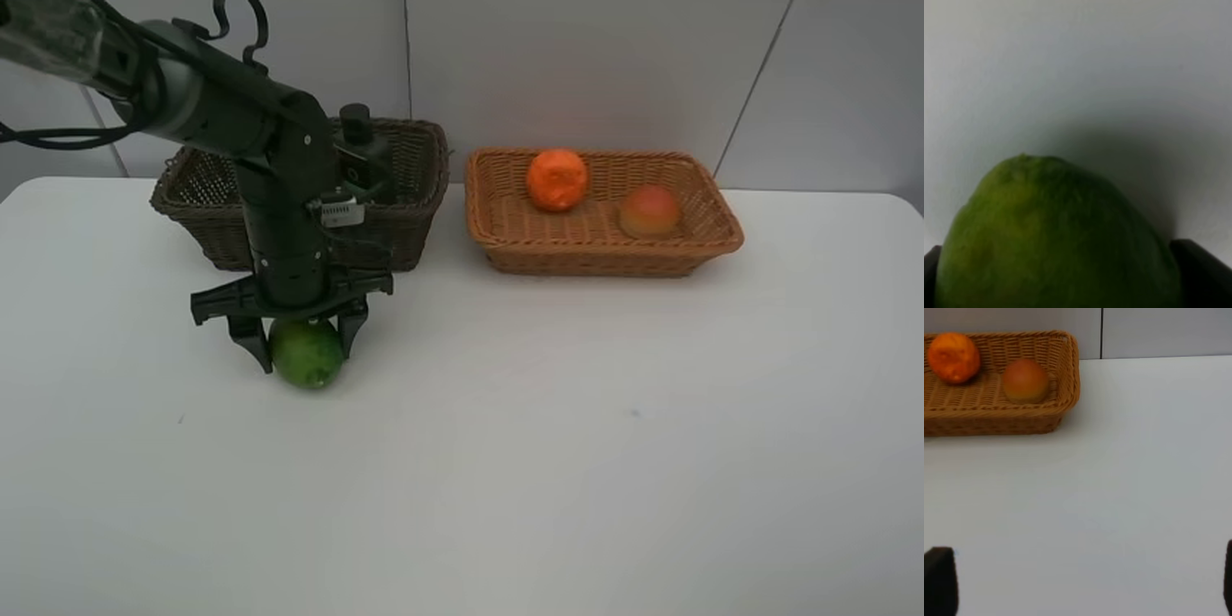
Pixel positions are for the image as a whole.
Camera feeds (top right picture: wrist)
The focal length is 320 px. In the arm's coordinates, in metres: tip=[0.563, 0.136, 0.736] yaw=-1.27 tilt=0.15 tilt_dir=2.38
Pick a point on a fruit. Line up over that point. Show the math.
Fruit: at (1055, 237)
Where the gripper would land: (1071, 221)
Gap right in the image ≈ -0.002 m
Gap up in the image ≈ 0.033 m (as if seen from straight overhead; perspective puts the point's pixel below the landing spot)
Image right, in the arm's axes = (cos(yaw), sin(yaw)) = (cos(-1.27), sin(-1.27)) = (0.296, -0.955)
Image up, in the arm's axes = (-sin(yaw), cos(yaw)) = (0.955, 0.296)
Move = gap right × image right + gap up × image up = -0.002 × (0.296, -0.955) + 0.033 × (0.955, 0.296) = (0.031, 0.012) m
New position = tip + move = (0.563, 0.136) + (0.031, 0.012) = (0.594, 0.148) m
Length of the move = √(0.031² + 0.012²) = 0.033 m
Lined up before the move (within 0.02 m)? 0.033 ≥ 0.02, so no
